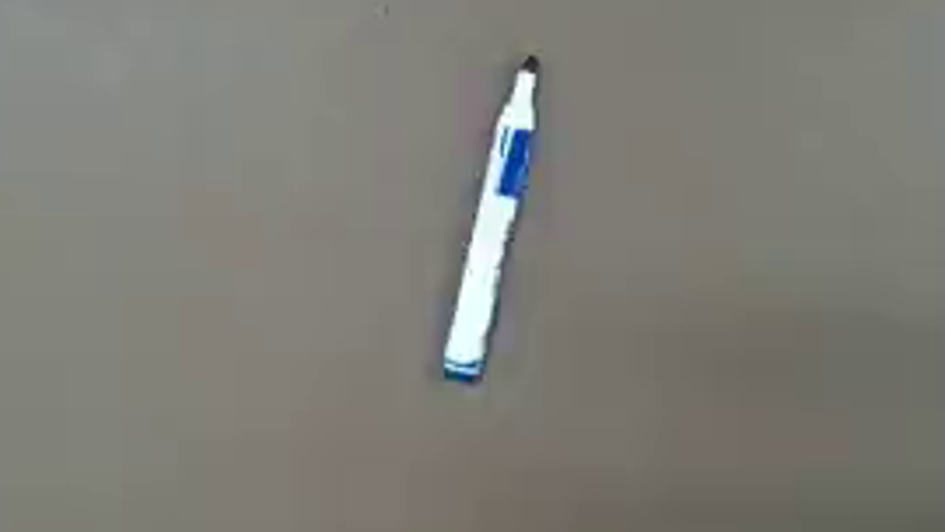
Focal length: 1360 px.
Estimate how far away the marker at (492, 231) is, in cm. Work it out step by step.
True size ≈ 13.6 cm
Endpoints: (459, 381), (532, 56)
Size in pixels = √((532 - 459)² + (381 - 56)²) = 333 px
Distance = focal length × true size / size in pixels = 1360 × 13.6 / 333 = 55.5 cm
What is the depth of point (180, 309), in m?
0.568
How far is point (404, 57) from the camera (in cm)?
55.8
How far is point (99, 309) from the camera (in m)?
0.567
